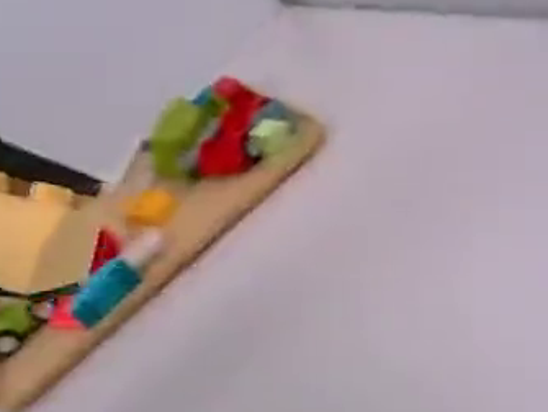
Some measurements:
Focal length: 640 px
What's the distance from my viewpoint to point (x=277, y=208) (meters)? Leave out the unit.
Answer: 0.522
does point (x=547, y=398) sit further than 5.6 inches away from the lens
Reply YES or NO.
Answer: YES
